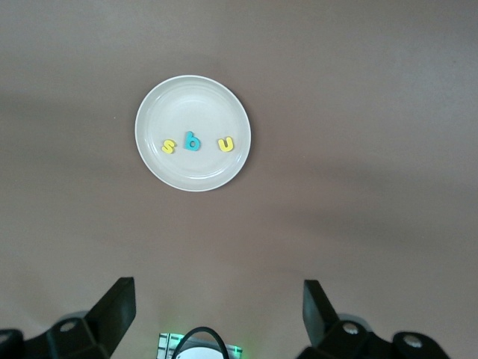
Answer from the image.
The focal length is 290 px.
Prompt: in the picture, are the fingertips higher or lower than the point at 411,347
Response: The fingertips are higher in the picture.

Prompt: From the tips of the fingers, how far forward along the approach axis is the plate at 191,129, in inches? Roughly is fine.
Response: 14 inches.

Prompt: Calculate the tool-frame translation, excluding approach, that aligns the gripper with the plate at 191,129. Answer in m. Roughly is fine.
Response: It's 0.07 meters left and 0.11 meters up.

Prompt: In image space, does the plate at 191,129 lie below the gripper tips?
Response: No.

